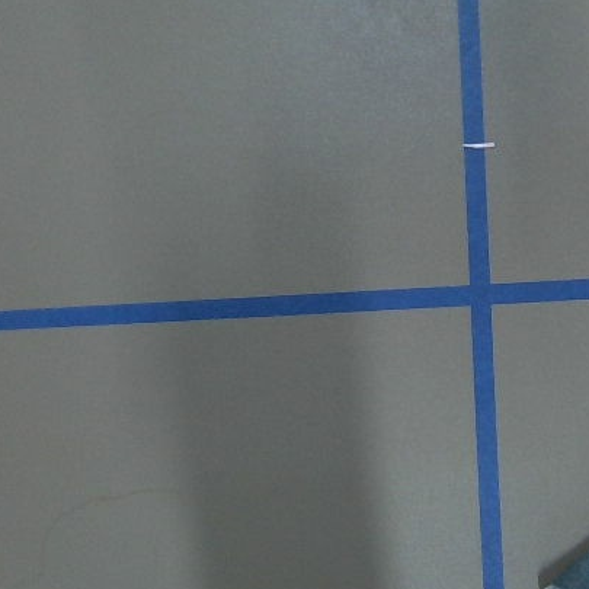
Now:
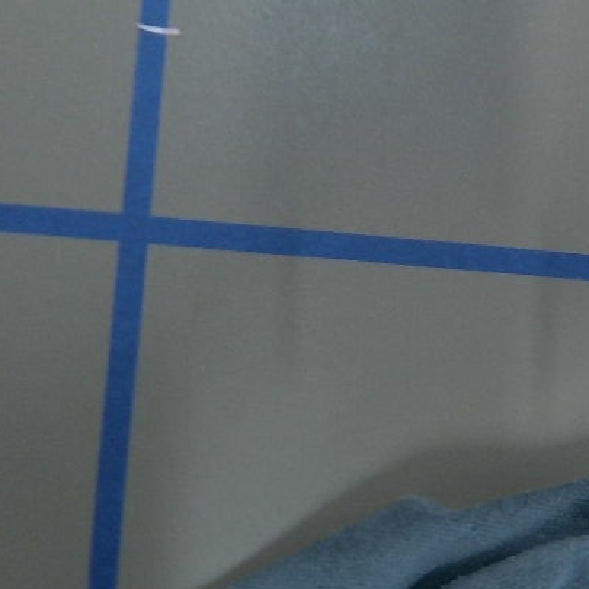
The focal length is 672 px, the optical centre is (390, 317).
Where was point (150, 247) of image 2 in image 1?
[493, 307]
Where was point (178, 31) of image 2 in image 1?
[492, 143]
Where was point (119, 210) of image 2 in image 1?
[468, 282]
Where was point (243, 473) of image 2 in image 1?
[584, 467]
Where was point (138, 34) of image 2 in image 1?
[464, 151]
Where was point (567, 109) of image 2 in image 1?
out of view
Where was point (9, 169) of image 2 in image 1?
[388, 265]
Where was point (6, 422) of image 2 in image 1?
[409, 446]
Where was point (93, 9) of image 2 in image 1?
[430, 139]
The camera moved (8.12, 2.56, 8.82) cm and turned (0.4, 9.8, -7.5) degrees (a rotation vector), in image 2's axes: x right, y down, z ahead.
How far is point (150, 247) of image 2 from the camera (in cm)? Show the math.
Same point in image 1: (493, 307)
Lens distortion: small
Without the rotation = (493, 307) rotated by (-0.4, -9.8, 7.5) degrees = (378, 318)
Shift in x = 378 - 150 = 228 px
Pixels from centre = 378 - 390 = -12 px
Depth = (focal length * move right - pixels from centre * move ahead) / shift = (672 * 8.12 - (-12) * 8.82) / 228 = (5456.64 - (-105.84)) / 228 = 5562.48 / 228 = 24.4 cm
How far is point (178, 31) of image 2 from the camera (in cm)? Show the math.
Same point in image 1: (492, 143)
Lens distortion: small
Without the rotation = (492, 143) rotated by (-0.4, -9.8, 7.5) degrees = (398, 157)
Shift in x = 398 - 178 = 220 px
Pixels from centre = 398 - 390 = 8 px
Depth = (focal length * move right - pixels from centre * move ahead) / shift = (672 * 8.12 - 8 * 8.82) / 220 = (5456.64 - 70.56) / 220 = 5386.08 / 220 = 24.5 cm
